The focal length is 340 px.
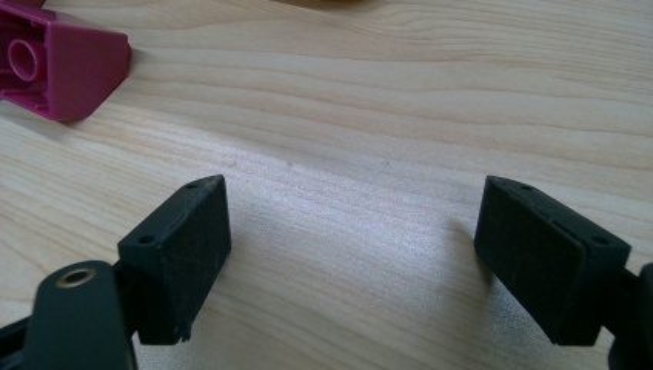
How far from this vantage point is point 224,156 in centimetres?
11.8

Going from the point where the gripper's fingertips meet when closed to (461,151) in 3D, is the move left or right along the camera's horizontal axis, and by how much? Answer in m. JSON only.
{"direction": "right", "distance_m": 0.040}

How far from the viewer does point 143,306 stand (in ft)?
0.21

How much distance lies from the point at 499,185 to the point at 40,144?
15.2cm

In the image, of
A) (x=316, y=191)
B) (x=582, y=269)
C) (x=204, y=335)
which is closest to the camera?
(x=582, y=269)

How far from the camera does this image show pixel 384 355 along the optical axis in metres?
0.09

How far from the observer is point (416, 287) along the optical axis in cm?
9.8

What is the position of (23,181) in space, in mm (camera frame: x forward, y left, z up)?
(113, 102, 2)

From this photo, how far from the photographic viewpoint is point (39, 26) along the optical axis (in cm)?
11.0

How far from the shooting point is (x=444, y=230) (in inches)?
4.17

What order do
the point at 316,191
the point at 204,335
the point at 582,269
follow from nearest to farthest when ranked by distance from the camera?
1. the point at 582,269
2. the point at 204,335
3. the point at 316,191

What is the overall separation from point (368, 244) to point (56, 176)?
0.356 feet

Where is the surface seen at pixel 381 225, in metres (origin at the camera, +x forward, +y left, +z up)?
(0.106, -0.018, -0.013)

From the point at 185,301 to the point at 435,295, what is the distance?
0.221 feet

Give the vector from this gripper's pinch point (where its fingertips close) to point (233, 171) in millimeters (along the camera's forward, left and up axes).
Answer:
(3, 40, 13)

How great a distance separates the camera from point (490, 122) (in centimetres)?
12.5

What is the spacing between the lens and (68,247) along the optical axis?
10.3cm

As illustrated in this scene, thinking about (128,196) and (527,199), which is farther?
(128,196)

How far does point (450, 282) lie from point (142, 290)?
8.0 cm

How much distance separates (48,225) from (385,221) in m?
0.11

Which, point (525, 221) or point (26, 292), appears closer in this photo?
point (525, 221)

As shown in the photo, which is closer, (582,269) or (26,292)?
(582,269)

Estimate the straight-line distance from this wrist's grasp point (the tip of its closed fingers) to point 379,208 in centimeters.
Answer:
0.9

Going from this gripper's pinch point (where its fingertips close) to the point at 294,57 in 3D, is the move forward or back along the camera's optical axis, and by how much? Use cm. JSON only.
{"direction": "forward", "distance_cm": 2.8}

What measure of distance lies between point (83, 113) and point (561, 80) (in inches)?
7.35

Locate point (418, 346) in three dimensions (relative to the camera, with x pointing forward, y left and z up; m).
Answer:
(0.091, -0.025, -0.044)

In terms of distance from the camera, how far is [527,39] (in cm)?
14.5
